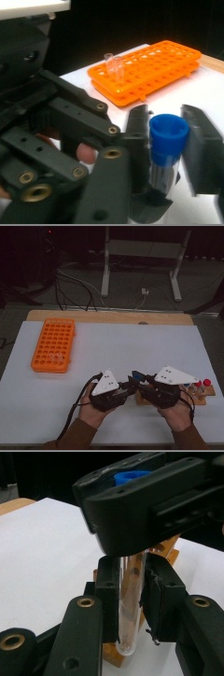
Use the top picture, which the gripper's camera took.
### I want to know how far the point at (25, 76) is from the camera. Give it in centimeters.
12.9 centimeters.

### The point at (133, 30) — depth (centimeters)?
134.2 centimeters.

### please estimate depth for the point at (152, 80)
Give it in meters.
0.401 meters.

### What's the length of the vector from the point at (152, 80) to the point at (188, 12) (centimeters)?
135.2 centimeters.

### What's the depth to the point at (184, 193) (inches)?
9.7 inches.

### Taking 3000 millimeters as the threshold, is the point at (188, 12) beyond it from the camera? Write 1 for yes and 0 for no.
0

